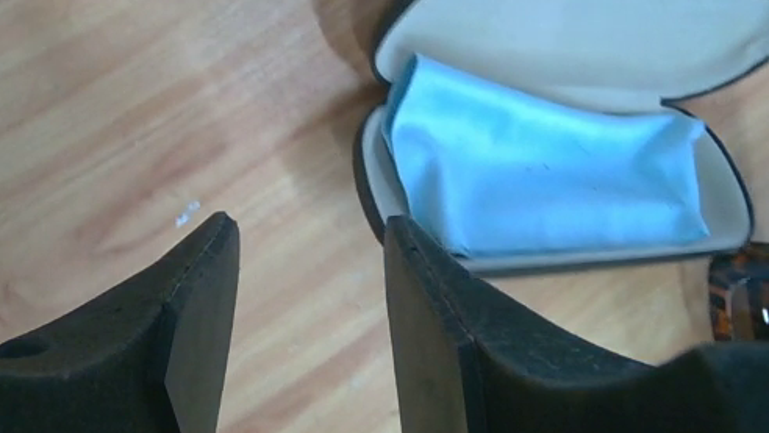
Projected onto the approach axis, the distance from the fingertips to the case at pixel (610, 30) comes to 0.077 m.
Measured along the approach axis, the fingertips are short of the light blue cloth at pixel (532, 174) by 0.049 m.
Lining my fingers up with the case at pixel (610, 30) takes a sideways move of 0.091 m right.
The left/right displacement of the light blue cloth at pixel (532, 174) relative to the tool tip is 0.070 m right.
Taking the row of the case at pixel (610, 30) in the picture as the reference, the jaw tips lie below it.
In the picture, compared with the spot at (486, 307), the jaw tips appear higher.
